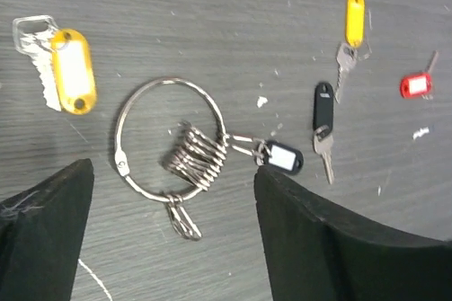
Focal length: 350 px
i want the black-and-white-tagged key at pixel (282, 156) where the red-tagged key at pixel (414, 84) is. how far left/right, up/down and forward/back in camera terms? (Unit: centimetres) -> right: 16.4 centimeters, up: 6.9 centimeters, forward: 8.1 centimeters
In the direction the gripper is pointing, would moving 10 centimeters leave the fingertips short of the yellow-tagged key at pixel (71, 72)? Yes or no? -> no
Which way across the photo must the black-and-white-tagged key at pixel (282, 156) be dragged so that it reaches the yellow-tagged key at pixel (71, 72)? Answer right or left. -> left
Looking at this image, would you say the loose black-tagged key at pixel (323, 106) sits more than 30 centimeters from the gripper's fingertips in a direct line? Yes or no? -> no
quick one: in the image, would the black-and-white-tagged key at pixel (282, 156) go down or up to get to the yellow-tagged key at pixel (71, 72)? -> up
